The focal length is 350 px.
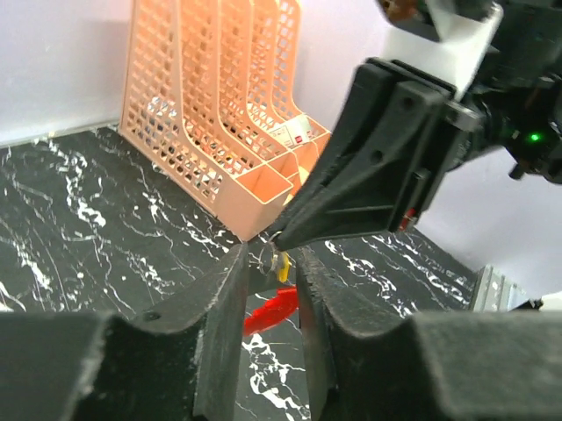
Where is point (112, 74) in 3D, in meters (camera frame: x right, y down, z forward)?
(-0.286, -0.244, 0.603)

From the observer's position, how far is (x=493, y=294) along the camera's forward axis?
702 millimetres

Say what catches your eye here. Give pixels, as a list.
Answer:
- red key (273,312)
- yellow key (284,266)
- thin ring (267,253)

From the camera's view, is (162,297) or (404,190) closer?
(404,190)

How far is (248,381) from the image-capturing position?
397 mm

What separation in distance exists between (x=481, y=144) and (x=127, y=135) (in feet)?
1.841

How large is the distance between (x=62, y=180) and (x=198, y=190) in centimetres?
19.8

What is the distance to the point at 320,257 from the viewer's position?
1.934 feet

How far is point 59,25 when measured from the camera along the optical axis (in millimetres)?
492

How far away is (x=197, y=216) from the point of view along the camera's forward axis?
0.549 meters

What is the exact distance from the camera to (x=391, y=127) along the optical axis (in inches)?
7.52

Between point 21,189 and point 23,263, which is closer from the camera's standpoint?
point 23,263

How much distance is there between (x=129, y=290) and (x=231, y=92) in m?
0.414

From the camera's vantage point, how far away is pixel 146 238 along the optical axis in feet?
1.588

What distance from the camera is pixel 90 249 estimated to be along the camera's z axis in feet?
1.441

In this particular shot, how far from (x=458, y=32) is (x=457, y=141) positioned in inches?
2.21

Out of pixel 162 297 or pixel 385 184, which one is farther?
pixel 162 297

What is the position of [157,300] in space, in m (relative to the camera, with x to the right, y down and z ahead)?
(-0.145, 0.109, 0.426)
